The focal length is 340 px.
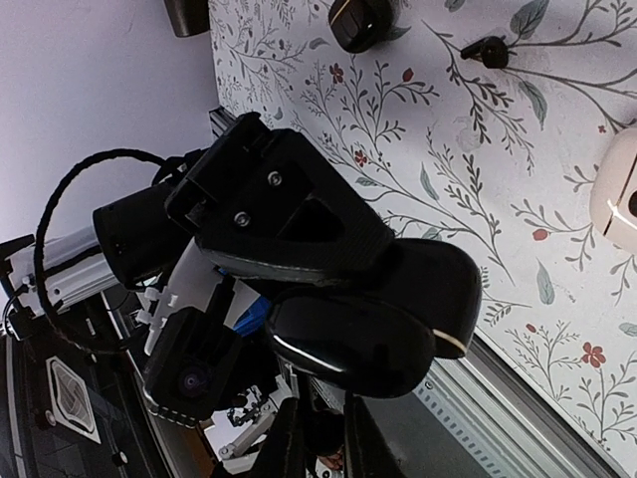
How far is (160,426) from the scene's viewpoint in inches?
154.73

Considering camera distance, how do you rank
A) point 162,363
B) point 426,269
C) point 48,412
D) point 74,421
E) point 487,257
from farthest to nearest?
point 74,421 > point 48,412 > point 487,257 > point 162,363 > point 426,269

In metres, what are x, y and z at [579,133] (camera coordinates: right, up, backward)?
(0.126, 0.050, -0.126)

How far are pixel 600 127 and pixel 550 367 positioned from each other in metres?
0.16

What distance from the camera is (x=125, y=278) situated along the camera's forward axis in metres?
0.20

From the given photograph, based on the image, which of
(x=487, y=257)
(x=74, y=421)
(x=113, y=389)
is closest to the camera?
(x=487, y=257)

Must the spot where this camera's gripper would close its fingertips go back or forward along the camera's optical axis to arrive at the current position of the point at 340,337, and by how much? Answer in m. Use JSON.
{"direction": "back", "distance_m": 0.020}

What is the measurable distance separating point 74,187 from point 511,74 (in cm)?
73.0

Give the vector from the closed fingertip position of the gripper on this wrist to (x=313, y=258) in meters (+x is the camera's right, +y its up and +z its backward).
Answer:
(-0.003, 0.046, -0.009)

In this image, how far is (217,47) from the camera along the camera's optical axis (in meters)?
0.48

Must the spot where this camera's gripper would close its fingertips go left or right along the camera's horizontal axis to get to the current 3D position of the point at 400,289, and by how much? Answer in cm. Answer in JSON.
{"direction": "right", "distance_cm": 2.0}

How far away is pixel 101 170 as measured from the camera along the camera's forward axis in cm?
57.9

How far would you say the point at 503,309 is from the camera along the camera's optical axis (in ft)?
0.70

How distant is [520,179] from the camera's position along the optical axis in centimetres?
16.8

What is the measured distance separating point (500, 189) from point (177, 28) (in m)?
0.56

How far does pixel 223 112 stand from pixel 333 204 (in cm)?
57.2

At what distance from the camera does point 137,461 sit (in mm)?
3477

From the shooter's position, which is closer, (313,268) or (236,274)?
(313,268)

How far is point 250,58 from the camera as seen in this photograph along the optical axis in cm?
39.5

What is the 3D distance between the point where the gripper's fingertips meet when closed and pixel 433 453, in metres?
0.41

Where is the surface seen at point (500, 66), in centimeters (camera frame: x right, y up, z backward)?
(9.4, 8.9, -14.4)

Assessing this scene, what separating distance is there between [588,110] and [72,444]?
461.8cm

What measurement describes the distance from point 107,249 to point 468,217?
0.24m

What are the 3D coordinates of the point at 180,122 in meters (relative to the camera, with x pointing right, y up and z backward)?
(-0.282, 0.230, -0.622)

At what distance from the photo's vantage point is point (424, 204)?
24.6 centimetres

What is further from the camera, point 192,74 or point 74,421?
point 74,421

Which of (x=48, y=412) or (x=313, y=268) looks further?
(x=48, y=412)
